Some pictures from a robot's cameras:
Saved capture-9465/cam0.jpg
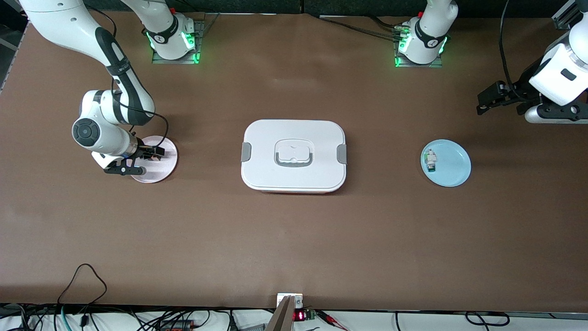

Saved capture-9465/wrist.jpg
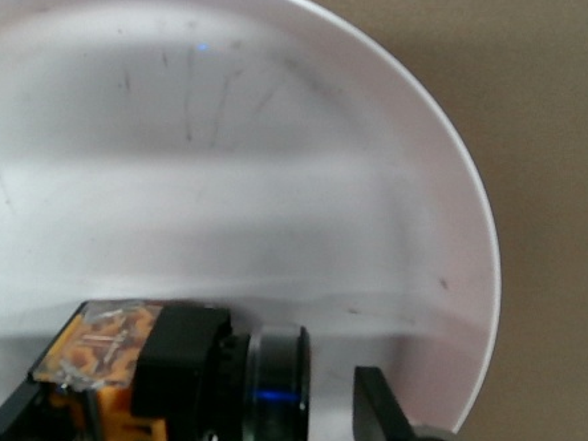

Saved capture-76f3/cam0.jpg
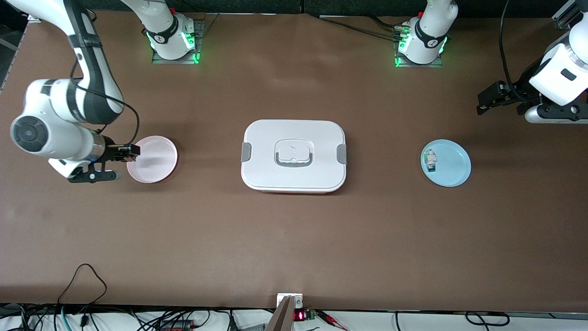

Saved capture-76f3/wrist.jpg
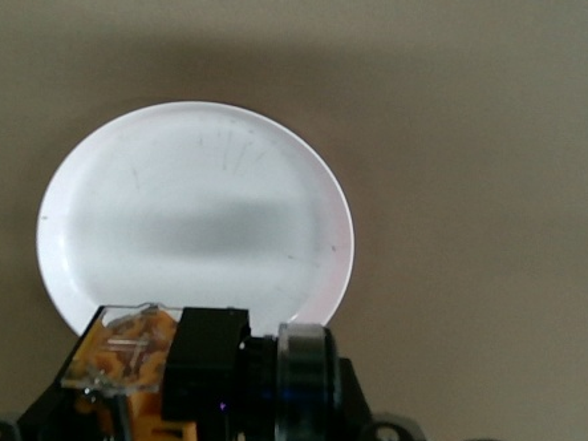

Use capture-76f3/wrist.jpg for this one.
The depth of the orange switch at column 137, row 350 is 0.13 meters.
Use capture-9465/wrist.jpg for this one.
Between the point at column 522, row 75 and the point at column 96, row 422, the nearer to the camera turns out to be the point at column 96, row 422.
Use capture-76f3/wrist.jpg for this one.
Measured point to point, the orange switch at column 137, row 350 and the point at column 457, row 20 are 0.24 meters apart.
